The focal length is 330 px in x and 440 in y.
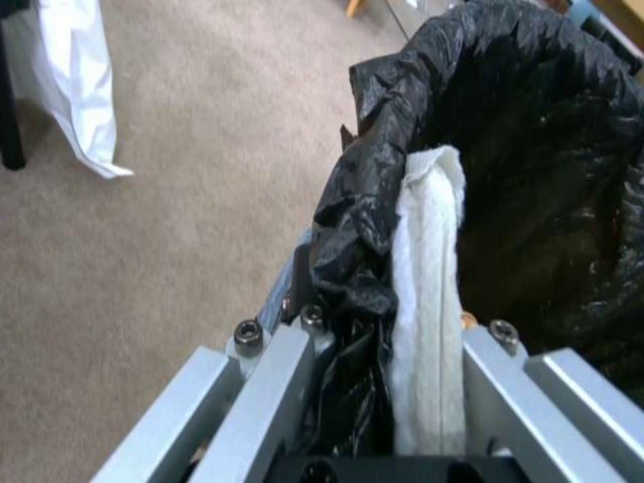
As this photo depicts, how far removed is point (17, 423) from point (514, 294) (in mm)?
502

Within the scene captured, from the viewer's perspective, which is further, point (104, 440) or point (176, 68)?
point (176, 68)

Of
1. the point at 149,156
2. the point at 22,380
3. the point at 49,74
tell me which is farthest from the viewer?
the point at 149,156

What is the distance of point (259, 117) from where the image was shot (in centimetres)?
81.2

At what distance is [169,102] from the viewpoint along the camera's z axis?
27.32 inches

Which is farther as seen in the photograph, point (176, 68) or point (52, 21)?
point (176, 68)

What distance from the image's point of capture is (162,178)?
23.46 inches

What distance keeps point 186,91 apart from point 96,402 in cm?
52.2

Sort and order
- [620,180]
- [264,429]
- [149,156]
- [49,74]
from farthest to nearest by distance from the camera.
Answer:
[149,156] → [49,74] → [620,180] → [264,429]

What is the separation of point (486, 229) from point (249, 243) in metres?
0.478

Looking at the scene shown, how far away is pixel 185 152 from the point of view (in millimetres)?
650

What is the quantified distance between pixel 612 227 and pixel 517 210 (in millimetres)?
48

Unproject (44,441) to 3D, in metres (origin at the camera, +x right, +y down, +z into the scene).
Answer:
(-0.309, 0.168, 0.364)

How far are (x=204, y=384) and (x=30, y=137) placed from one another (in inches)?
24.96

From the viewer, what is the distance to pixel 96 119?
0.488 metres

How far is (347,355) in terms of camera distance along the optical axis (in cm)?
9.3

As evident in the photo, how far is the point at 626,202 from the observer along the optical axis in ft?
0.579

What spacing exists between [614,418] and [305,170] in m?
0.758

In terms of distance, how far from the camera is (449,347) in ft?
0.290

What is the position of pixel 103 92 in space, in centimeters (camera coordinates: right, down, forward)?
(-32.6, -16.6, 48.9)

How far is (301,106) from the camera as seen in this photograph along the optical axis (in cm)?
92.8

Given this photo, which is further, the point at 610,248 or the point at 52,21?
the point at 52,21

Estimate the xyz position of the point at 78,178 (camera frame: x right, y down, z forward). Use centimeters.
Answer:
(-38.9, -7.4, 52.2)
